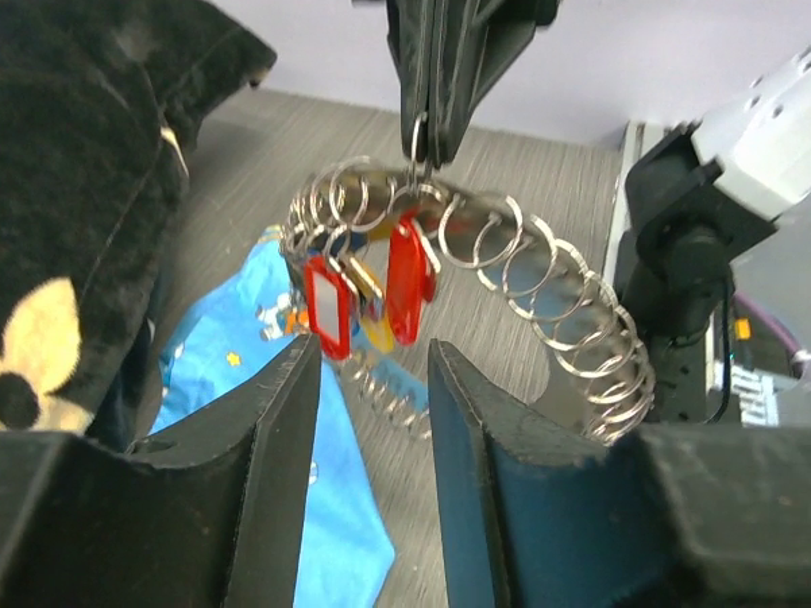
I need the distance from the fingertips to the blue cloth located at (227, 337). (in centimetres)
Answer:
It's 27.1 cm.
